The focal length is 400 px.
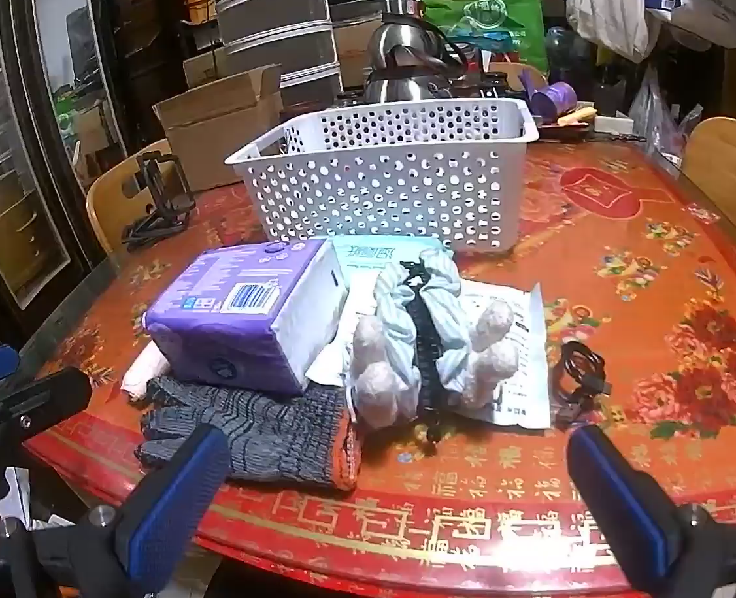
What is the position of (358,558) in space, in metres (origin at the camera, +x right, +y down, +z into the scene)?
(-0.008, 0.141, 0.186)

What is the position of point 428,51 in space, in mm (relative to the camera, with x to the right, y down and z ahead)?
(90, -397, 551)

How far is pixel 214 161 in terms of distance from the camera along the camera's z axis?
688mm

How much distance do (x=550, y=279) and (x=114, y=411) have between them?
420 millimetres

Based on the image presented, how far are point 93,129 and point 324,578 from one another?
1.967m

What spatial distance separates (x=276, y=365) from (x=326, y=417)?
44mm

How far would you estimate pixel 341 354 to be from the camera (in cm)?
26.3

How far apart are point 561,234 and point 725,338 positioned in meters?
0.211

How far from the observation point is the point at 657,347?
0.832 feet

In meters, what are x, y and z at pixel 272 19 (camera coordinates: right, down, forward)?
(-0.198, -0.552, 0.639)

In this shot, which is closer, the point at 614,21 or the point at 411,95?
the point at 411,95

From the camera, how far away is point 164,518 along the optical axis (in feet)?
0.233

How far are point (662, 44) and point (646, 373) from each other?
979 mm

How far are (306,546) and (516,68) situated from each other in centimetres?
126.5

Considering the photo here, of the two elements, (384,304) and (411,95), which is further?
(411,95)

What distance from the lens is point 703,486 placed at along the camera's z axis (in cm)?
15.9

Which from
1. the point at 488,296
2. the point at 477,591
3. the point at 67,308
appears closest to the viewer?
the point at 477,591

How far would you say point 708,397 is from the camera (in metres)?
0.205

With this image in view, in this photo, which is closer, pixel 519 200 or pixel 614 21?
pixel 519 200

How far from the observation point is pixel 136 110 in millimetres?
979

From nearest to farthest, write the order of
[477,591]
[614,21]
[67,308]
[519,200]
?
[477,591]
[519,200]
[67,308]
[614,21]

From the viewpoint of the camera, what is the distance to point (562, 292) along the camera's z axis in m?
0.326

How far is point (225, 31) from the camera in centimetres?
67.0
